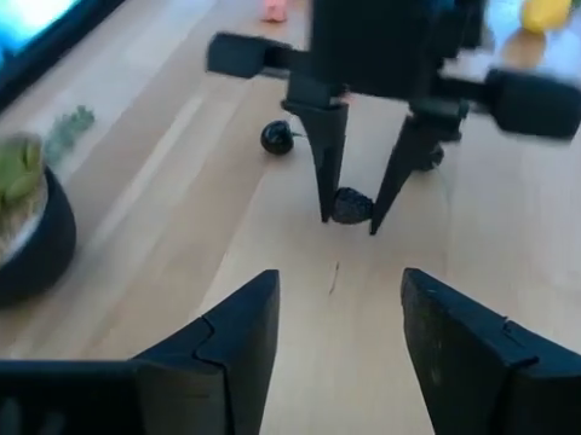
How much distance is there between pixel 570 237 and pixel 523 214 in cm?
3.3

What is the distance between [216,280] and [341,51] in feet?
0.515

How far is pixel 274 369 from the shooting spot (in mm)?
220

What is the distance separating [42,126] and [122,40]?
0.439 ft

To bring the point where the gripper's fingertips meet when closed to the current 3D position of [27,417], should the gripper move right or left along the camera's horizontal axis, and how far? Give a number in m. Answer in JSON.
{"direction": "left", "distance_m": 0.040}

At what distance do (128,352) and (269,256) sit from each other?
0.100 meters

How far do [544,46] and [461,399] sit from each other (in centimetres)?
43.8

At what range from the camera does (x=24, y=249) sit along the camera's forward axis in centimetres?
20.7

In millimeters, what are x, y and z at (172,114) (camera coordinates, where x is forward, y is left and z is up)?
(344, 102, 89)

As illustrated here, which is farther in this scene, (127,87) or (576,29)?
(576,29)

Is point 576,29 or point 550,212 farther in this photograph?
point 576,29

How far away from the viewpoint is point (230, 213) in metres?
0.283

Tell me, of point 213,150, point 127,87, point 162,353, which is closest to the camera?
point 162,353

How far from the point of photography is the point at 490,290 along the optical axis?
24.1 centimetres

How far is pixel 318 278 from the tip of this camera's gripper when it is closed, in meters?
0.143

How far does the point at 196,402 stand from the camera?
4.8cm

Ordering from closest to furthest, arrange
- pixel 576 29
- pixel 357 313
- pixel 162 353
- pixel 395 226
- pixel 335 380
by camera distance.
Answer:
1. pixel 162 353
2. pixel 335 380
3. pixel 357 313
4. pixel 395 226
5. pixel 576 29

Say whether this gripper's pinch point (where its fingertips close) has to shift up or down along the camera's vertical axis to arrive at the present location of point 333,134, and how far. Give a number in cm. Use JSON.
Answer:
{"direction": "up", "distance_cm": 6.7}

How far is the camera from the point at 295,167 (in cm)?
30.5

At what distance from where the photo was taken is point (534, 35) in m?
0.395

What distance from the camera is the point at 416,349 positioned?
0.092 metres

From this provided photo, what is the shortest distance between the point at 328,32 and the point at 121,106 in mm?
251

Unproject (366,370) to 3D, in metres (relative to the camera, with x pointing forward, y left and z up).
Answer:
(0.218, -0.043, -0.087)

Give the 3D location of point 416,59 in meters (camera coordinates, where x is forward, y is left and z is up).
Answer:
(0.157, -0.052, 0.064)

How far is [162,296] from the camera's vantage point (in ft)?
0.813

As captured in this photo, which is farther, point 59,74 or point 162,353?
point 59,74

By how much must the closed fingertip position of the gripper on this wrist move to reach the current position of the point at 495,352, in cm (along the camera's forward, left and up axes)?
(-4.7, -1.8, -0.2)
